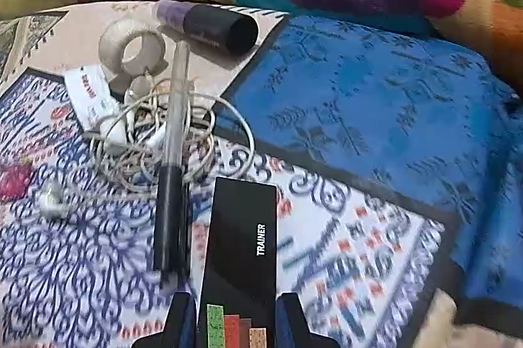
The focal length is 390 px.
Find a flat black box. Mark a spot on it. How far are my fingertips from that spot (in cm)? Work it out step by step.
Where the fingertips would meet: pixel (232, 319), depth ≈ 12.9 cm
Flat black box: pixel (238, 274), depth ≈ 13.4 cm
Ahead = object depth - fingertip depth = 13.4 - 12.9 = 0.5 cm
Right of the fingertips ≈ 0.2 cm
Down from the fingertips ≈ -1.5 cm
Total distance = √(ahead² + right² + down²) = √(0.5² + 0.2² + (-1.5)²) = 1.6 cm
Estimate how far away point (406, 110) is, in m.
0.18
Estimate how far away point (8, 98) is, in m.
0.28
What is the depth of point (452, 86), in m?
0.18
